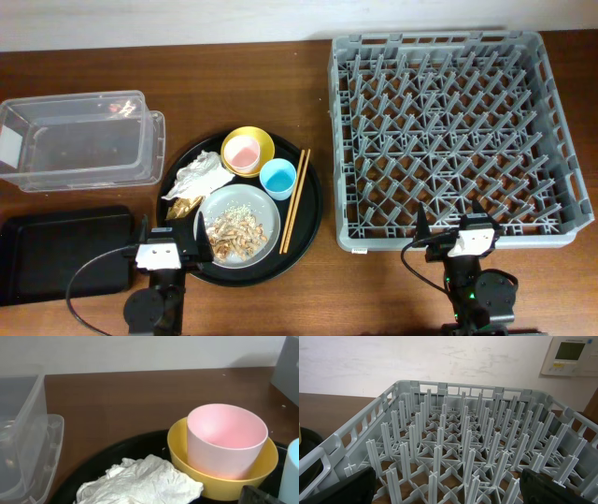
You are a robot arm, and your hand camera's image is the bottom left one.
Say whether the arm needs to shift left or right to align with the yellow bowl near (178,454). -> Right.
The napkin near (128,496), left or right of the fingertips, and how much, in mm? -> Right: 16 millimeters.
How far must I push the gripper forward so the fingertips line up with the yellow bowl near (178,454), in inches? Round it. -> 7 inches.
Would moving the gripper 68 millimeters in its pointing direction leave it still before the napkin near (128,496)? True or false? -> True.
